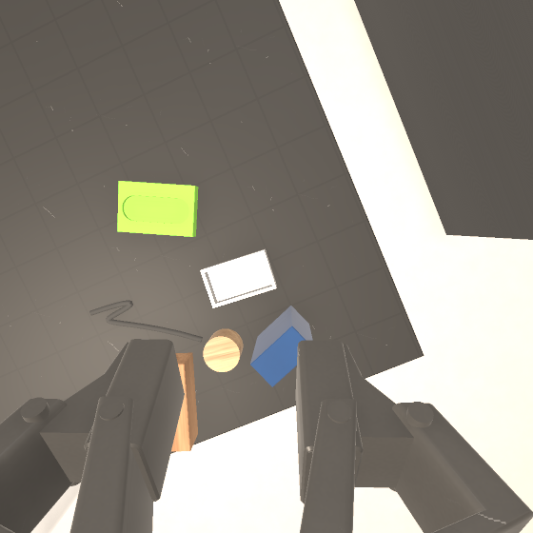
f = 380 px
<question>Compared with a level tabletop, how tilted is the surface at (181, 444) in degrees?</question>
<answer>0</answer>
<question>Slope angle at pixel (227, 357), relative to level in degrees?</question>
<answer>0</answer>
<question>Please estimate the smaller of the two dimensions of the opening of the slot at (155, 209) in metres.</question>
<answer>0.029</answer>
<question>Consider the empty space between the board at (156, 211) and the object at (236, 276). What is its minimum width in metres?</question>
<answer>0.039</answer>
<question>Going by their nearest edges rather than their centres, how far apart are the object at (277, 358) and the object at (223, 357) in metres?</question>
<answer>0.020</answer>
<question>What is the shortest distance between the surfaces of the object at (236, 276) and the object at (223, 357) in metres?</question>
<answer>0.031</answer>
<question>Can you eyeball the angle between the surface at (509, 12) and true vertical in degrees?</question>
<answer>0</answer>
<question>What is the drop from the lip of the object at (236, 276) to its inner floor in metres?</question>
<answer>0.015</answer>
